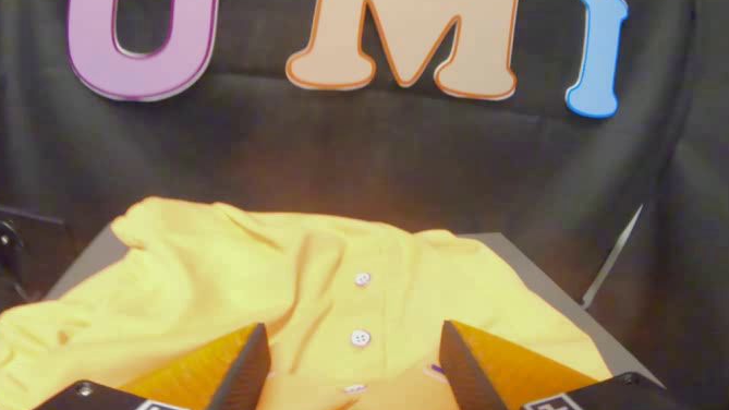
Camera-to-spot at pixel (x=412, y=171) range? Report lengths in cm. 53.2 cm
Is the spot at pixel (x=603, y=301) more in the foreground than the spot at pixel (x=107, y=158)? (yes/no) no
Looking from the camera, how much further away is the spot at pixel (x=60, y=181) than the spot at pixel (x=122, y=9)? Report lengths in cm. 9.4 cm
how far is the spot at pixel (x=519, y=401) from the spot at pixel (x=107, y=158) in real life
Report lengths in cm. 58.8 cm
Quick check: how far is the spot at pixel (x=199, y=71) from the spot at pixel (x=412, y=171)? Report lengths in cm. 34.9 cm
